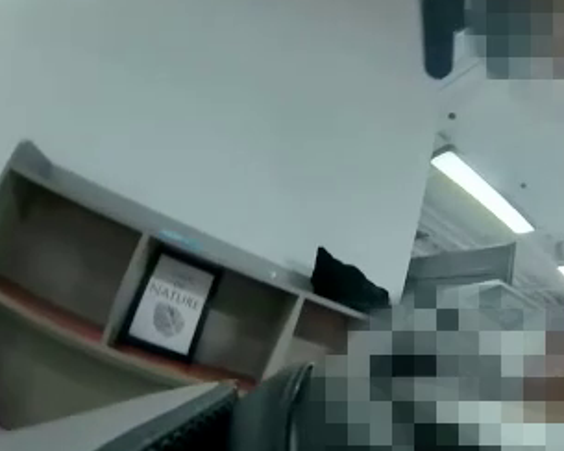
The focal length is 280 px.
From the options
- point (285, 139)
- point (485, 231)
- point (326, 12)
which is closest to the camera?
point (285, 139)

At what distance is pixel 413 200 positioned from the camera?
0.838 m

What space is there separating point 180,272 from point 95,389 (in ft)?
1.038

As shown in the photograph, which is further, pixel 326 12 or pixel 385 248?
pixel 326 12

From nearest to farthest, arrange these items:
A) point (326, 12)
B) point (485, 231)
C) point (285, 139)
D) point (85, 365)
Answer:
point (85, 365) < point (285, 139) < point (326, 12) < point (485, 231)

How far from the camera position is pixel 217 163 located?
66.6 centimetres

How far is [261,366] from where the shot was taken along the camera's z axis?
1.857 ft

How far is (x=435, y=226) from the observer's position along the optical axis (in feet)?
9.516

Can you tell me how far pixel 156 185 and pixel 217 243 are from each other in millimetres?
191

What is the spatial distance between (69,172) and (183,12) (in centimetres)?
57.4

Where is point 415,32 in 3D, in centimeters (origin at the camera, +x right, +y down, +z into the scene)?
(57.8, -89.5, 105.7)

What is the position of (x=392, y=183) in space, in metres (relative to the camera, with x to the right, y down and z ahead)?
(0.342, -0.134, 0.822)

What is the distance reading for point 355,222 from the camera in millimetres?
752

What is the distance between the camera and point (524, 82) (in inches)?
49.13

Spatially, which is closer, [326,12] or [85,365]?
[85,365]

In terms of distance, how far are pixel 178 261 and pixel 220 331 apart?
18.0cm

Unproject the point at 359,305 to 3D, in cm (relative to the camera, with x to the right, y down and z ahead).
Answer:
(17.3, 18.0, 58.9)

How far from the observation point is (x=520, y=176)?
1890mm

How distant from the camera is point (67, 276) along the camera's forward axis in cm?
51.2

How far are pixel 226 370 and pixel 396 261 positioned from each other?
1.809ft

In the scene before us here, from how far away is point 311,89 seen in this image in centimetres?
79.7

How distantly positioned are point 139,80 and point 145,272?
1.590 feet
